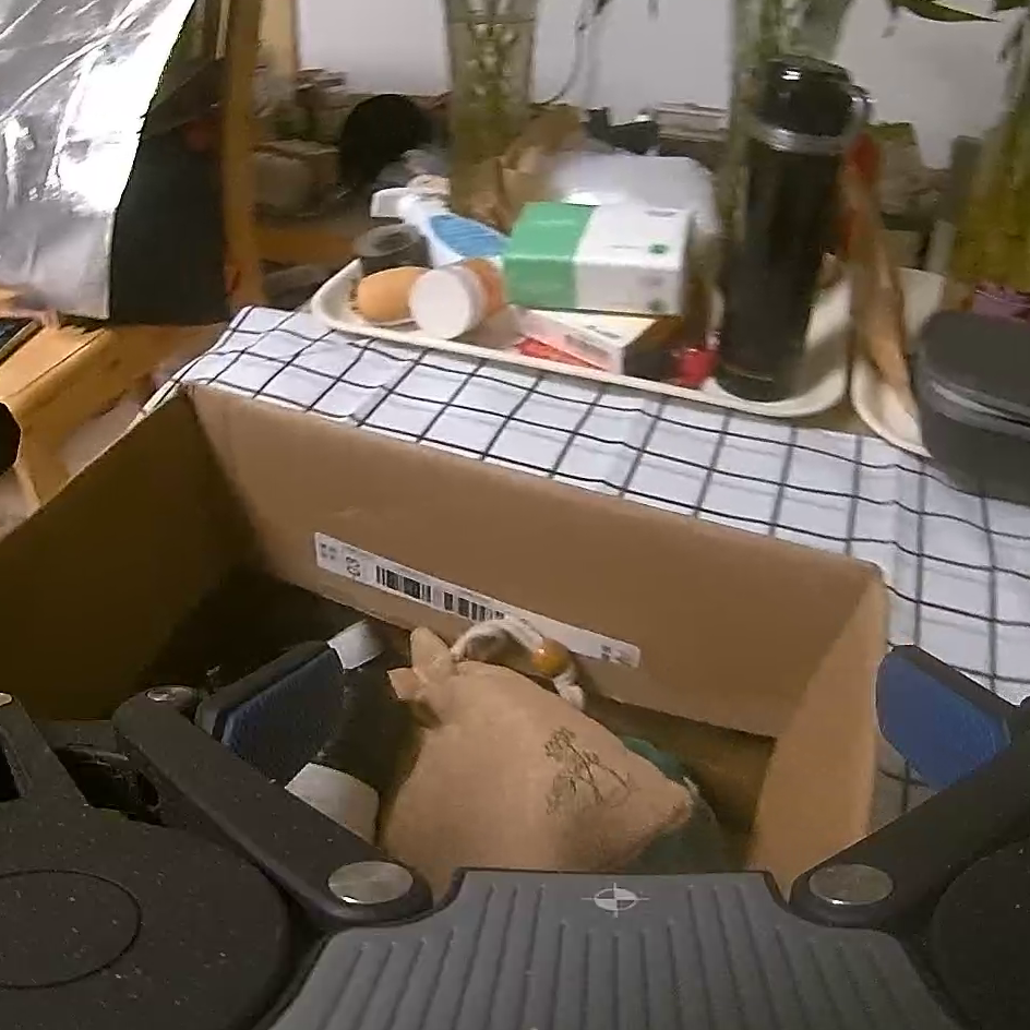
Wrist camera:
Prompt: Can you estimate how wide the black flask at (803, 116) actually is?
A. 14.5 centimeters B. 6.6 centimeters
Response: B

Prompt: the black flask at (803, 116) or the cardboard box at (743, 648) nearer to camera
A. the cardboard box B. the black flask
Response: A

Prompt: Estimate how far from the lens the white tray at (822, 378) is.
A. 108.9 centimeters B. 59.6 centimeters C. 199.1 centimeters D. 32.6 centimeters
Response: B

